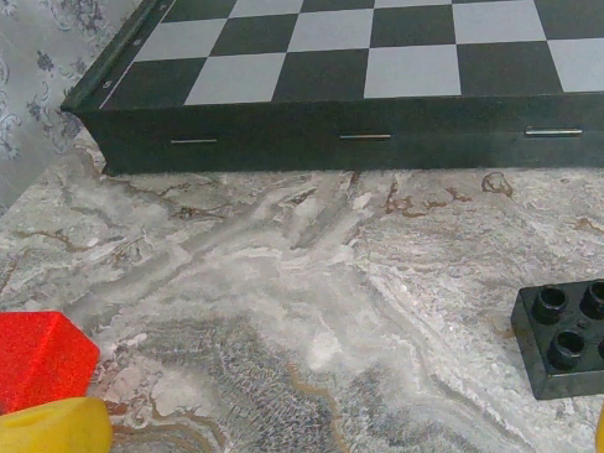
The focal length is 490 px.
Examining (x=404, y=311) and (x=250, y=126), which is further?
(x=250, y=126)

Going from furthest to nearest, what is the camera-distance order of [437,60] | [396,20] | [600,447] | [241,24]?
[241,24] → [396,20] → [437,60] → [600,447]

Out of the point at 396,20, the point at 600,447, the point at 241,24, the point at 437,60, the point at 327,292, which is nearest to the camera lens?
the point at 600,447

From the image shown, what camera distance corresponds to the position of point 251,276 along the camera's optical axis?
0.661 feet

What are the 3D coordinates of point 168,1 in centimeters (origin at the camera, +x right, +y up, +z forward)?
(-7.8, 13.3, 29.8)

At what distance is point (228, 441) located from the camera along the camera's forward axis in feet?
0.517

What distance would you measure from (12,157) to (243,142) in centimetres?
18.5

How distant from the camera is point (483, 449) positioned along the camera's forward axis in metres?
0.141

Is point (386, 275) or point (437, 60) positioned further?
point (437, 60)

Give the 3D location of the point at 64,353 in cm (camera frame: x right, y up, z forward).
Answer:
(-8.0, -4.3, 16.9)

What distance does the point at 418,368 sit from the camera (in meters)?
0.162

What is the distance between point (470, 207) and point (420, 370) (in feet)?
0.261

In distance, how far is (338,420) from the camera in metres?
0.155

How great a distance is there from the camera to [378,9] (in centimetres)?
25.3

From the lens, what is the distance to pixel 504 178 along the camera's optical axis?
213mm

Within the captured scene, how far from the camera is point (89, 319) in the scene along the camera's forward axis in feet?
0.660

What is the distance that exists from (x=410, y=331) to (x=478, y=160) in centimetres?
8.9

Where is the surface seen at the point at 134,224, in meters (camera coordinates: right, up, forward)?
(-0.078, 0.001, 0.234)

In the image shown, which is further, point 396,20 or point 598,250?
point 396,20

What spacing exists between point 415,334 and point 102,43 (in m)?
0.339

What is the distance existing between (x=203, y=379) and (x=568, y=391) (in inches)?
4.81

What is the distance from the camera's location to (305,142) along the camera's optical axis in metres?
0.222

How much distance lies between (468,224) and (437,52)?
0.264 feet
